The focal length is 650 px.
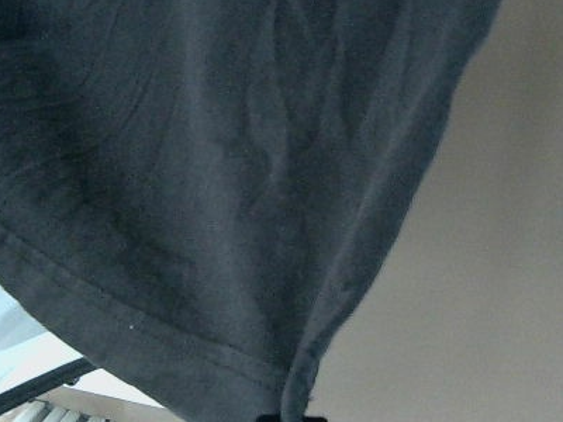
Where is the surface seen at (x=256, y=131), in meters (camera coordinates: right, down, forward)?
(-0.009, -0.028, 0.231)

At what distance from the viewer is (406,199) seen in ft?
0.66

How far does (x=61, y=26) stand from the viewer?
0.27m

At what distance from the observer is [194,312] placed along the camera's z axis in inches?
8.05

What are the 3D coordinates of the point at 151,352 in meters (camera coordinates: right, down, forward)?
(-0.040, 0.044, 0.199)

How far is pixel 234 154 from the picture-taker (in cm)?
22.8

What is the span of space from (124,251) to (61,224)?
23 mm

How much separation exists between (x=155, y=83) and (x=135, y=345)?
10.4 cm

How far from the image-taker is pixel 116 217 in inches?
8.83

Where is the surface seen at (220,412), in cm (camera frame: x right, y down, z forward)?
(-1.8, 6.0, 19.1)

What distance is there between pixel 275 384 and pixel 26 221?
9.7 cm

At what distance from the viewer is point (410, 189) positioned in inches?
7.91

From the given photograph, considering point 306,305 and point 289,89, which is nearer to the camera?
point 306,305

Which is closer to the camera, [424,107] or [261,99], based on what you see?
[424,107]

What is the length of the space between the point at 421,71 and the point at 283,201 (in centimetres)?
6.3

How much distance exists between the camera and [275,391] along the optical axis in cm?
18.4

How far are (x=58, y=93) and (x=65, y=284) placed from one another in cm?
8.4

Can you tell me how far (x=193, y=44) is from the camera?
238mm

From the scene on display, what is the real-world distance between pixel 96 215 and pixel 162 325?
0.157 feet

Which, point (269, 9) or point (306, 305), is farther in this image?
point (269, 9)

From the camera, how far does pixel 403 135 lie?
20.7cm
